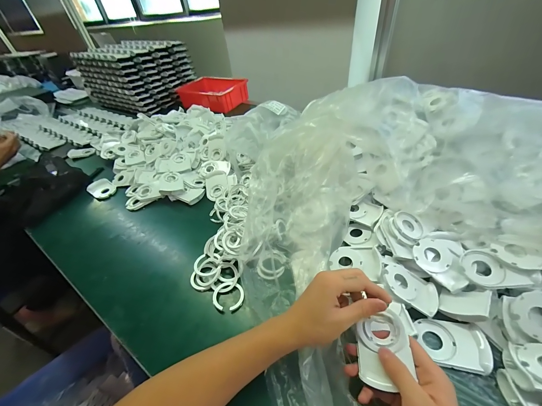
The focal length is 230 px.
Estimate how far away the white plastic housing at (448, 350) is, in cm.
30.8
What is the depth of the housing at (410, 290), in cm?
35.1
